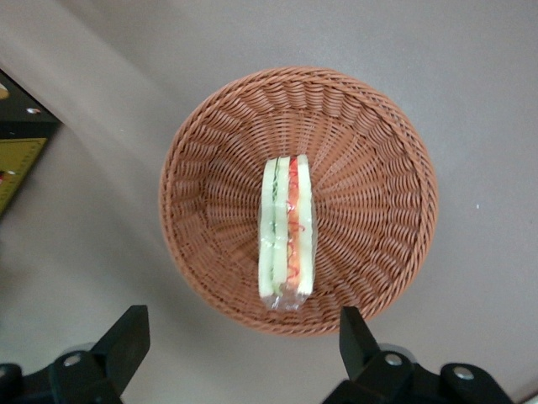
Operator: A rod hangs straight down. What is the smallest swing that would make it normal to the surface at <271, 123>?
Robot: 9 deg.
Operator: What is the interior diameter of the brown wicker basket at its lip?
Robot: 27.4 cm.
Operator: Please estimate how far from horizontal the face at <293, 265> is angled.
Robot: 39 deg.
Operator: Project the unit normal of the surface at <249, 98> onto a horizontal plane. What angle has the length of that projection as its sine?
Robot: 60 deg.
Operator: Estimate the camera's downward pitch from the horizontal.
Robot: 75 deg.
